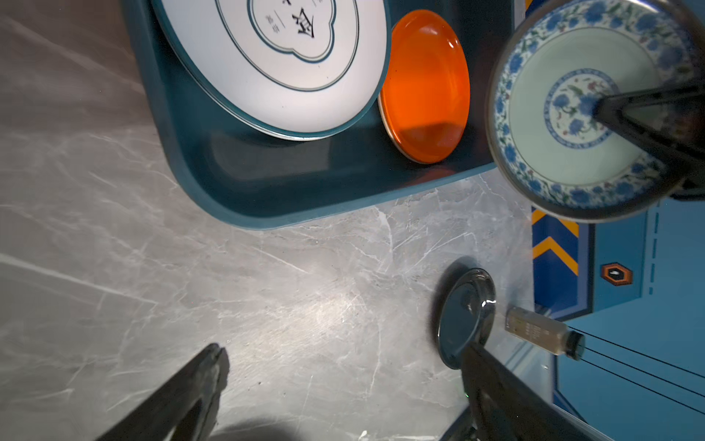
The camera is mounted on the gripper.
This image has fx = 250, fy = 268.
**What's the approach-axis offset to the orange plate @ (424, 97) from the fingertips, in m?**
About 0.267 meters, forward only.

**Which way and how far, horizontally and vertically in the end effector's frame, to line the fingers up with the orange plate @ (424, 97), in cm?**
Move 10.3 centimeters right and 7.4 centimeters up.

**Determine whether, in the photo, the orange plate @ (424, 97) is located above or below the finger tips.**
The orange plate @ (424, 97) appears above the finger tips in the photo.

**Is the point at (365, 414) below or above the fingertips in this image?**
In the image, the point at (365, 414) is below the fingertips.

